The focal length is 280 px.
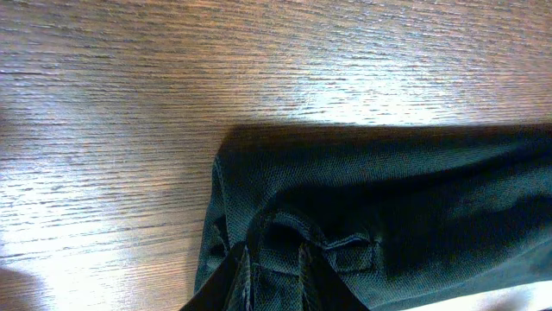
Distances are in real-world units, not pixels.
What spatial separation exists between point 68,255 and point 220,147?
8.3cm

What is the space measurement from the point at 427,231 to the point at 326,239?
0.06 meters

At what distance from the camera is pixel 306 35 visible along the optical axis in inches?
3.33

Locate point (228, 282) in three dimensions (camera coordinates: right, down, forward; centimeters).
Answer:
(-1.2, 3.0, 6.8)

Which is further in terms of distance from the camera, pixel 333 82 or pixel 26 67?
pixel 333 82

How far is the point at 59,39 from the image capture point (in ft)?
0.23

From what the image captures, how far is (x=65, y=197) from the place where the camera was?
0.10m

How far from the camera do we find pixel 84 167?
0.09m

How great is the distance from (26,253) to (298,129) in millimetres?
120

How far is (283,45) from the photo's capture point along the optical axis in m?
0.09

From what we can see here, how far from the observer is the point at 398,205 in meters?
0.14

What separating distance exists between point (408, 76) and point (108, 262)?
0.15m

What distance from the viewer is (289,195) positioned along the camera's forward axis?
11.4 cm

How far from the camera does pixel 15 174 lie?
8.9 cm

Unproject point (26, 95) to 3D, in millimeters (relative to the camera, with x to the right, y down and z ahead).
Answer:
(-69, -17, 76)

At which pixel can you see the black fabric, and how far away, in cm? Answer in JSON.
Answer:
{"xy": [389, 199], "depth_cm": 13.6}

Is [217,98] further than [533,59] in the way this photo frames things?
No

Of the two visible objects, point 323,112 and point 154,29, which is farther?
point 323,112
